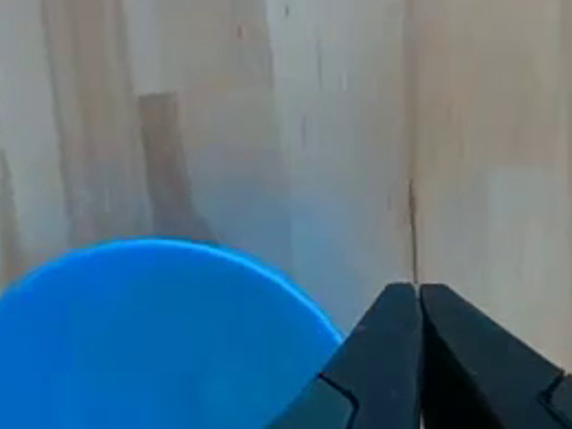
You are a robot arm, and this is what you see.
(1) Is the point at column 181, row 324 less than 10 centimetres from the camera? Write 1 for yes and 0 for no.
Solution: 0
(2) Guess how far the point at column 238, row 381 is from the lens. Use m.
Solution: 0.24 metres.
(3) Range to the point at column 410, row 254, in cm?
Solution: 23 centimetres.
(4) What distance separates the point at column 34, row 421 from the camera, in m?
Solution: 0.23 metres.
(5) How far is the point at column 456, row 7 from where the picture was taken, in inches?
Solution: 8 inches.
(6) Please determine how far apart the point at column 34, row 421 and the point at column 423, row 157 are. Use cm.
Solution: 14 centimetres.
